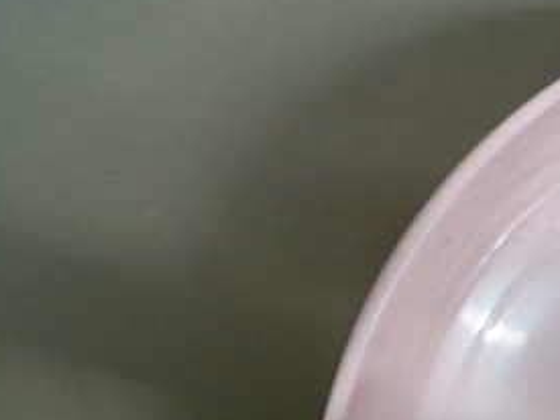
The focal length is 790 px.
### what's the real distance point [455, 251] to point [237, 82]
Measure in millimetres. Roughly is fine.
77

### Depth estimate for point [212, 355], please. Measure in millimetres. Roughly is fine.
220

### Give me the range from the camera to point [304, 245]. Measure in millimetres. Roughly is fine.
212

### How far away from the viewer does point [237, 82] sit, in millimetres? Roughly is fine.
205

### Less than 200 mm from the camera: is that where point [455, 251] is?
yes

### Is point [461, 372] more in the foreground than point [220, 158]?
yes

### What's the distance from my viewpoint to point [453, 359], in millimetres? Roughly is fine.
169

